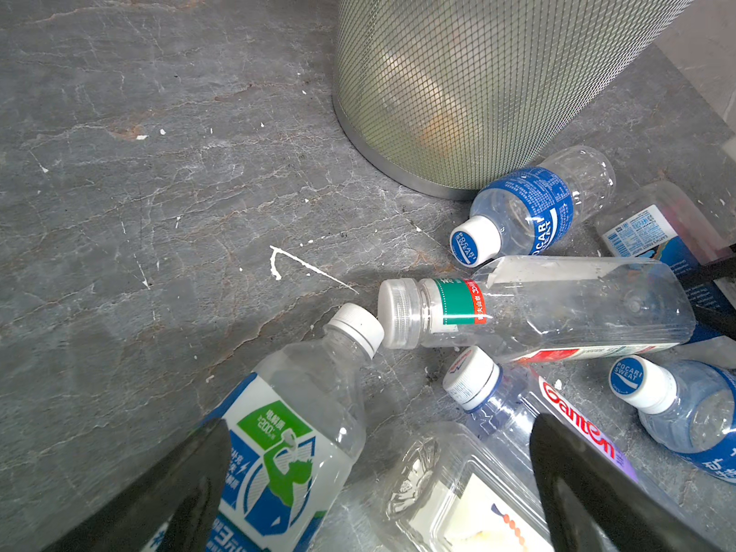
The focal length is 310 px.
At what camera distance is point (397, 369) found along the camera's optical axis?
0.683 feet

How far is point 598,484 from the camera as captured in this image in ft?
0.220

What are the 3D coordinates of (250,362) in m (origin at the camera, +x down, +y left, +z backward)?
(0.048, 0.070, -0.191)

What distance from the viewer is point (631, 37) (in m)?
0.155

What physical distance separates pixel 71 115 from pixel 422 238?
27.2cm

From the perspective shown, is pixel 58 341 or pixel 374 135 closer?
pixel 58 341

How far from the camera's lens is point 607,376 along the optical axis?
241 millimetres

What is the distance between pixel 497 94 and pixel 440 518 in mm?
212

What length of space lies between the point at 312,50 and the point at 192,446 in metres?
0.348

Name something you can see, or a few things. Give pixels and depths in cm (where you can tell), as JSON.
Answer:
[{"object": "blue-labelled bottle", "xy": [532, 210], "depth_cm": 20.9}, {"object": "squarish clear bottle", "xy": [457, 497]}]

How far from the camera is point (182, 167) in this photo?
231 mm

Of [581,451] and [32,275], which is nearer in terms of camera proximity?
[581,451]

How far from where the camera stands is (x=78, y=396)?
0.553 ft

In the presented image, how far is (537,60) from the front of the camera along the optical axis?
0.163m

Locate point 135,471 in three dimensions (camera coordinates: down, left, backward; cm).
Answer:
(8.9, 11.4, -16.2)

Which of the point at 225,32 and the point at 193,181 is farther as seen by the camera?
the point at 225,32

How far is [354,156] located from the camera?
271 mm

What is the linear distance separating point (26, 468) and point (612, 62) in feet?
1.191
